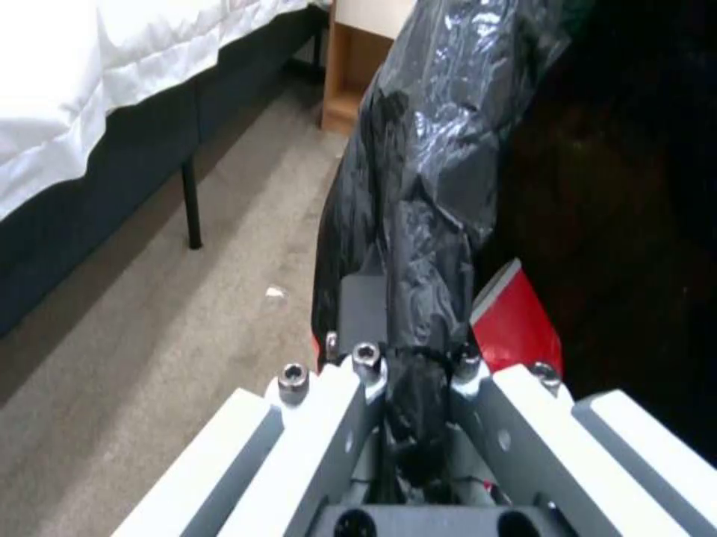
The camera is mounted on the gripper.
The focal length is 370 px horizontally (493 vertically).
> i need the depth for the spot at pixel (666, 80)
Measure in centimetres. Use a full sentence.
The z-distance from the camera to the spot at pixel (666, 80) is 17.5 centimetres.
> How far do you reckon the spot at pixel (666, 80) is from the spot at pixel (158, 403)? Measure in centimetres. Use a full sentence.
A string stretched from the spot at pixel (666, 80) to the spot at pixel (158, 403) would measure 63.7 centimetres.
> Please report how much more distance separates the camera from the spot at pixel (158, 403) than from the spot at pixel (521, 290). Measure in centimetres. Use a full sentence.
The depth of the spot at pixel (158, 403) exceeds that of the spot at pixel (521, 290) by 28.4 centimetres.
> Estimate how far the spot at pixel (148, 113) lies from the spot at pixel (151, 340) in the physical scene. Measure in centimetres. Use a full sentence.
Measured point to point, the spot at pixel (151, 340) and the spot at pixel (148, 113) are 28.8 centimetres apart.
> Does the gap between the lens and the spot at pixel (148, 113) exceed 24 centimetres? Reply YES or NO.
YES
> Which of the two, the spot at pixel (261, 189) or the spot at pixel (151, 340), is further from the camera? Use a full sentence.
Measured from the camera, the farther of the spot at pixel (261, 189) and the spot at pixel (151, 340) is the spot at pixel (261, 189).
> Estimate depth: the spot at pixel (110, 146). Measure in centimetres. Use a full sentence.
The distance between the lens and the spot at pixel (110, 146) is 45.2 centimetres.
